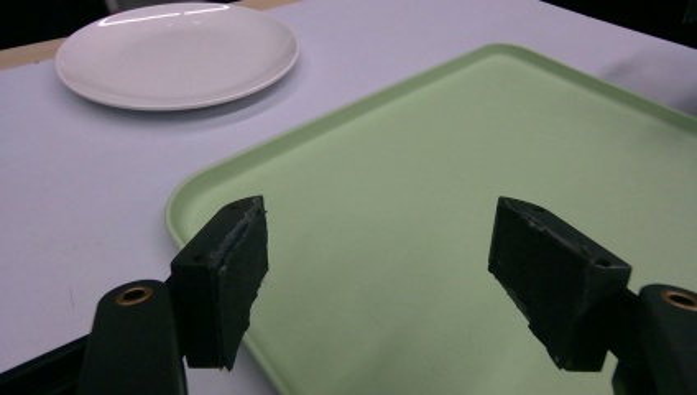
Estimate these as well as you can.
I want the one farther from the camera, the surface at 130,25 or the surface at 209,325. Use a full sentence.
From the camera's viewpoint, the farther of the surface at 130,25 and the surface at 209,325 is the surface at 130,25.
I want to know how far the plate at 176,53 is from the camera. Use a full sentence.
The plate at 176,53 is at a depth of 0.347m.
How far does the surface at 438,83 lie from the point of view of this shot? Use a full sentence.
The distance from the camera to the surface at 438,83 comes out to 0.335m.
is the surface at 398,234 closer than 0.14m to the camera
No
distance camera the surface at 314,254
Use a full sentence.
From the lens, the surface at 314,254 is about 0.202m away.
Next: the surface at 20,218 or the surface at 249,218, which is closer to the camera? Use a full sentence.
Weighing the surface at 20,218 against the surface at 249,218 for camera distance, the nearer is the surface at 249,218.
